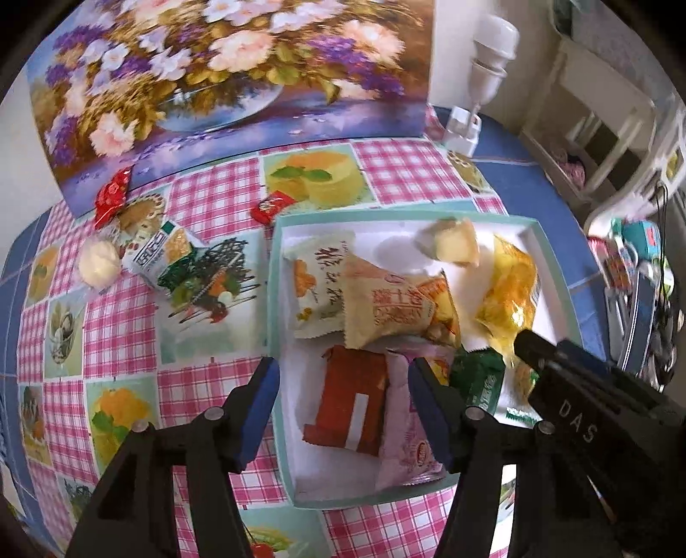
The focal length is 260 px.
Question: Camera-to-pink packet at (407, 434) range? Round it.
Answer: 6 inches.

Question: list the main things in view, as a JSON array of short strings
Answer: ["green-rimmed tray", "wrapped snacks", "checked table covering", "flower painting", "black gripper fingers", "white chair or rack"]

Question: Who's closer to the camera, the tray at (274, 274) or the checked cloth at (214, 198)?
Answer: The tray.

Question: Which is nearer to us in this shot, the spot at (334, 498) or the spot at (460, 348)?
Answer: The spot at (334, 498).

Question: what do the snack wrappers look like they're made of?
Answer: Thin plastic film

Question: Please report the distance between the lens and the spot at (190, 386). Round it.
Answer: 7 inches.

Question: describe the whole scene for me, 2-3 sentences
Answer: A tray with a pale green rim holds a handful of wrapped snacks on a table with a pink-checked, food-print covering, and a few more small wrapped pieces lie outside it to the left. Black gripper fingers reach in from the bottom edge. A painting of flowers stands behind the table, with a white chair or rack and some clutter off to the right.

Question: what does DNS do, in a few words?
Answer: Translates domain names into IP addresses

